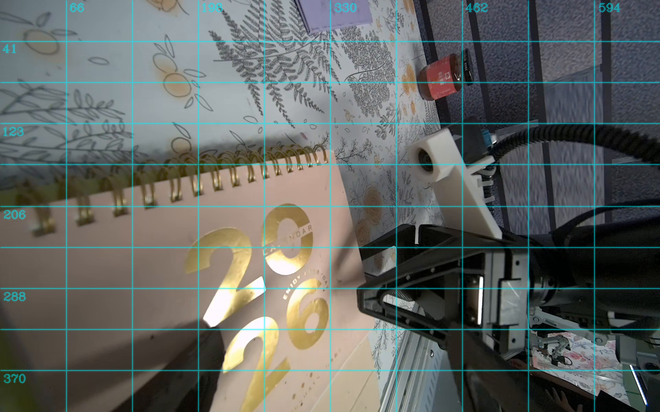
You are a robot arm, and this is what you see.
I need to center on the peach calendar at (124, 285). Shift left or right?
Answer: Left.
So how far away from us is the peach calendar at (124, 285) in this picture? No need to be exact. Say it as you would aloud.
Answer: Eight centimetres.
